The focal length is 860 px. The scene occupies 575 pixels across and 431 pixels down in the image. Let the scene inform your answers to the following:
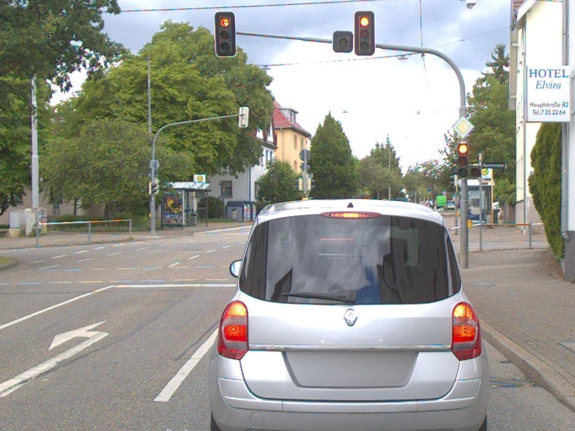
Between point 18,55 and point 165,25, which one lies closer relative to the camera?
point 18,55

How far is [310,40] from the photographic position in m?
21.6

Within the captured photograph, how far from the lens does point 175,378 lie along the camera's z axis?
781 cm

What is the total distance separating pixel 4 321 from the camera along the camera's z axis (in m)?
12.4

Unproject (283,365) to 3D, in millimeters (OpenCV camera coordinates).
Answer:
(-22, 779, 4731)

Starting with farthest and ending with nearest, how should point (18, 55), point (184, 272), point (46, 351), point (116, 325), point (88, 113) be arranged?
1. point (88, 113)
2. point (18, 55)
3. point (184, 272)
4. point (116, 325)
5. point (46, 351)

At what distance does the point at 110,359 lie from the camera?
29.1 ft

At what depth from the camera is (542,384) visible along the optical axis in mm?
7553

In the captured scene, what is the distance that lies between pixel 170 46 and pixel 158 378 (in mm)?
63869

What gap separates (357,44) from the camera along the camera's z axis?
2120 cm

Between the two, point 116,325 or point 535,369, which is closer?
point 535,369

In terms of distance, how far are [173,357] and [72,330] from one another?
106 inches

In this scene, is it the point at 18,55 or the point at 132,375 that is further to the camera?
the point at 18,55

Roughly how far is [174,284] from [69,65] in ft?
48.9

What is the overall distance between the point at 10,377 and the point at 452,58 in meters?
15.6

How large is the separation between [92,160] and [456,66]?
3324 cm

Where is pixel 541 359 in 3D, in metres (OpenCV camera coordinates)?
(2.43, 1.32, 8.10)

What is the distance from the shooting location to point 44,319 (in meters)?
12.4

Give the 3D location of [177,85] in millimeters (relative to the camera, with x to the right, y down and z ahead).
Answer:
(-7986, -9057, 63779)

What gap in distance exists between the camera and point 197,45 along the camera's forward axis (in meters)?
68.4

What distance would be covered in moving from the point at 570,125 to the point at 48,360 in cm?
1102

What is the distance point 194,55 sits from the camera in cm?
6930

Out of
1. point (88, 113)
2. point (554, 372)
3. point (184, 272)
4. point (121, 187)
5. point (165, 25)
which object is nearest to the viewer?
point (554, 372)
